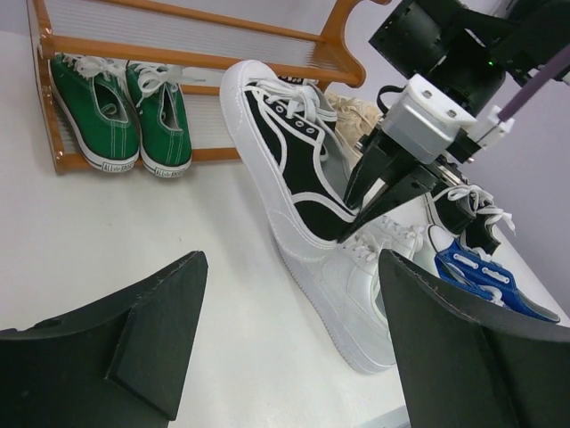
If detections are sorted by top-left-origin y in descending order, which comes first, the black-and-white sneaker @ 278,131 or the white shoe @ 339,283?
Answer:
The white shoe.
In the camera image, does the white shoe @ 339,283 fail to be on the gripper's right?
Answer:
No.
